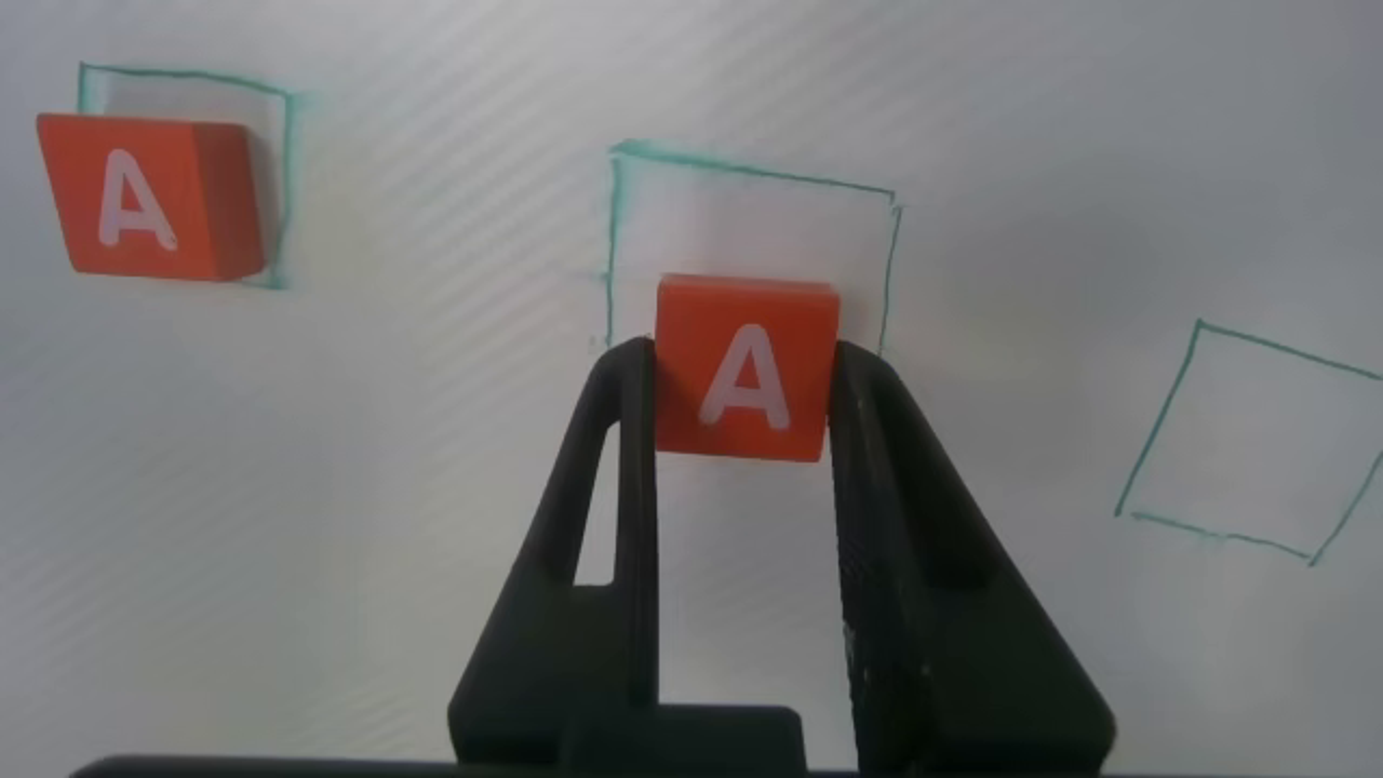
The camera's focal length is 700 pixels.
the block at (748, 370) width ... 1.1 inches
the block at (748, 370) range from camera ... 4.5 inches
